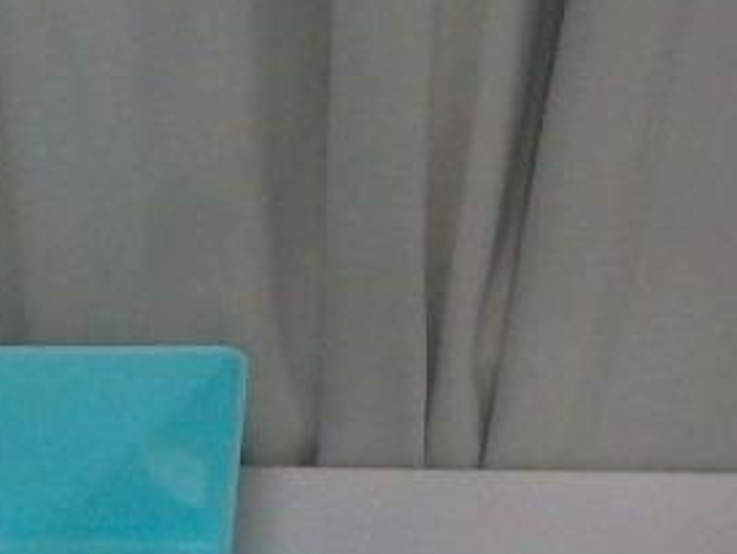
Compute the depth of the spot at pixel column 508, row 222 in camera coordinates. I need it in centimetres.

48.8 cm.

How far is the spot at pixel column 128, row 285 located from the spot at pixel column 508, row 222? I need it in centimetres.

17.5 cm.

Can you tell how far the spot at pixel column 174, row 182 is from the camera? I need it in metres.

0.471 m.

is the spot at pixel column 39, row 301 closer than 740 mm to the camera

Yes.

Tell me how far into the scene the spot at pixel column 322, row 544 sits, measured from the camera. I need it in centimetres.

49.6 cm.

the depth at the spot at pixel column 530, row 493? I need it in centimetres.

54.3 cm.

